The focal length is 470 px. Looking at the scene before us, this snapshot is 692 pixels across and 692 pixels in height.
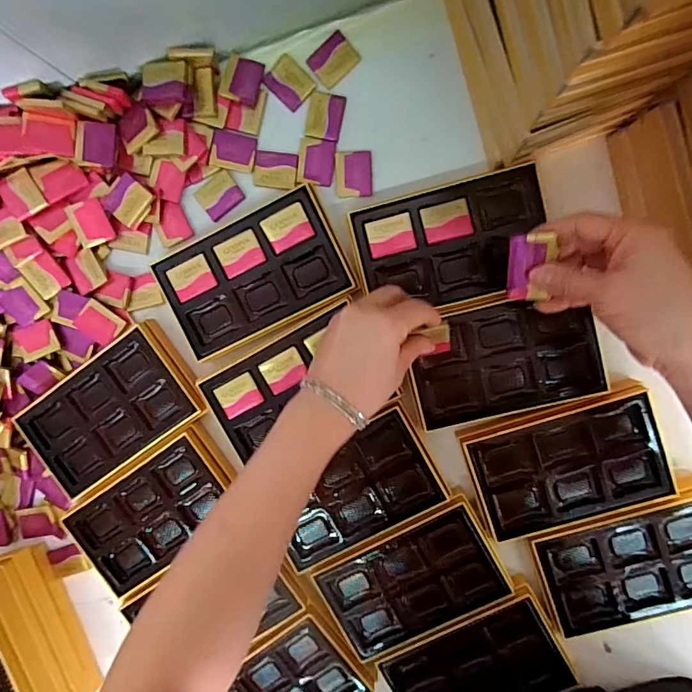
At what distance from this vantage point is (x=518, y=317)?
40.6cm

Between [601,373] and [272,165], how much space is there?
0.347m

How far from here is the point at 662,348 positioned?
0.270 metres

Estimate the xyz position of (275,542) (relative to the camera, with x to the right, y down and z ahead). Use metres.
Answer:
(-0.047, 0.130, 0.308)

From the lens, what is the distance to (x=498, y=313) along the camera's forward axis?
0.407 m

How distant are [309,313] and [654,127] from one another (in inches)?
11.71

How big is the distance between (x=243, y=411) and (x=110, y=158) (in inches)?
10.29

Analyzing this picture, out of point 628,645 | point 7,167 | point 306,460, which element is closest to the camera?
point 306,460

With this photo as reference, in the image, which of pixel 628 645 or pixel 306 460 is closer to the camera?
pixel 306 460

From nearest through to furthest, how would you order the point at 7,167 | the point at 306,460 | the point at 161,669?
the point at 161,669 < the point at 306,460 < the point at 7,167

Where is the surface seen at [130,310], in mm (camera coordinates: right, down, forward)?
(-212, -35, 461)

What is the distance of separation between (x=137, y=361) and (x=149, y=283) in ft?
0.247

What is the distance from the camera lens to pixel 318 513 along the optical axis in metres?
0.447

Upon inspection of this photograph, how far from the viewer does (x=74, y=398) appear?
17.78 inches

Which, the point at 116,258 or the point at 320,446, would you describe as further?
the point at 116,258

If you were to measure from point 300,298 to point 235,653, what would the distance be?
10.70 inches

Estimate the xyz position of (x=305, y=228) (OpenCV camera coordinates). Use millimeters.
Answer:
(-36, -103, 411)

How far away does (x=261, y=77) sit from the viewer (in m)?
0.424

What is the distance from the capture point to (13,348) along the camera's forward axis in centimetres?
46.4

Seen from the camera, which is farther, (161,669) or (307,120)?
(307,120)

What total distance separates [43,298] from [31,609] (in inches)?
11.92

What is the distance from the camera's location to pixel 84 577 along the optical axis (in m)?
0.524

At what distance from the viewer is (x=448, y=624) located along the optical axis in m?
0.442
